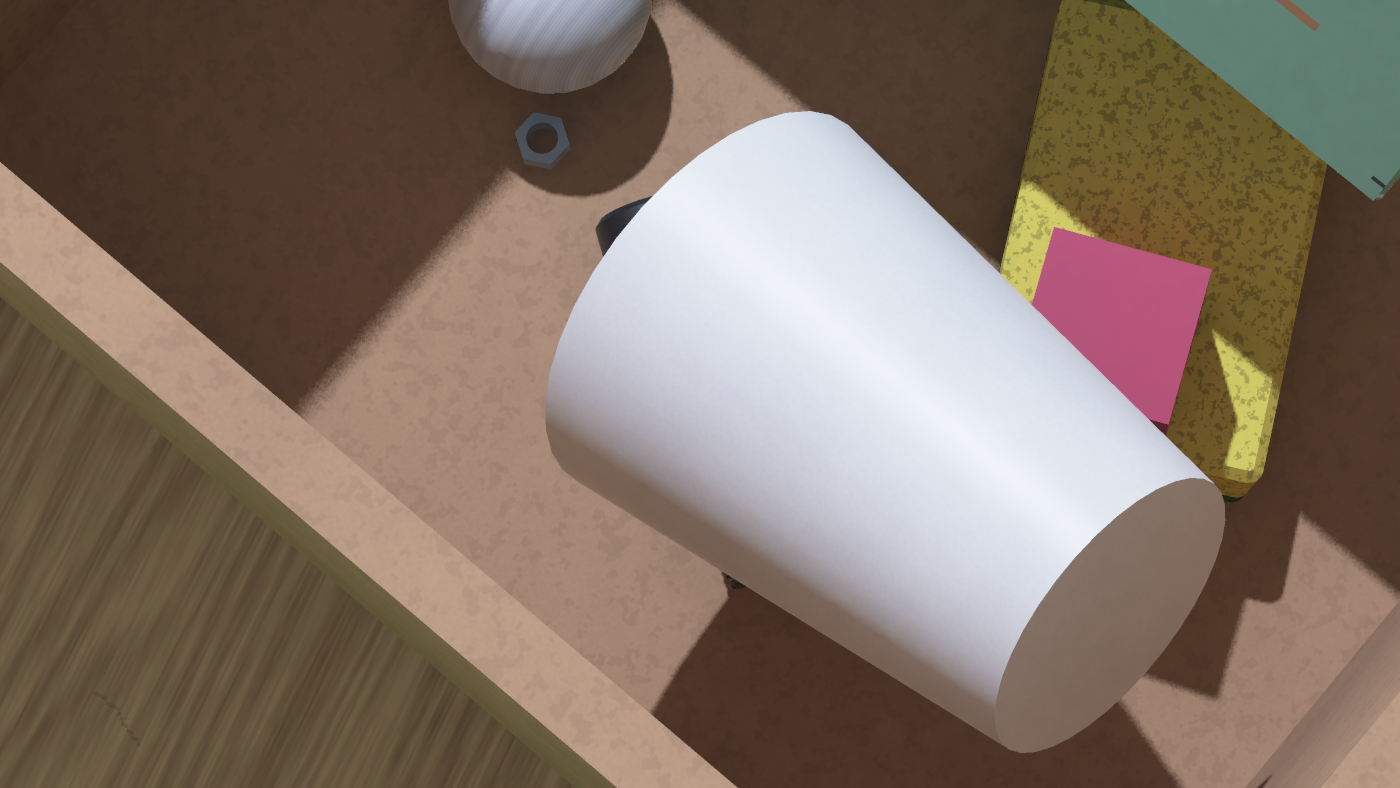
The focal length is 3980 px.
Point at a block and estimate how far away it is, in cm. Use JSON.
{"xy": [1125, 314], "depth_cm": 72.1}
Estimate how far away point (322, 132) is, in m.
0.79
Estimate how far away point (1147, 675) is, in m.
0.77
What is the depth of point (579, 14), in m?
0.76
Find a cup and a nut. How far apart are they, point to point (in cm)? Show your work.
Cup: at (880, 435), depth ≈ 66.1 cm
Nut: at (535, 125), depth ≈ 78.6 cm
Difference in the image plane ≈ 8.7 cm
Depth difference = 78.6 - 66.1 = 12.5 cm
Total distance = √(difference in the image plane² + depth difference²) = √(8.7² + 12.5²) = 15.2 cm
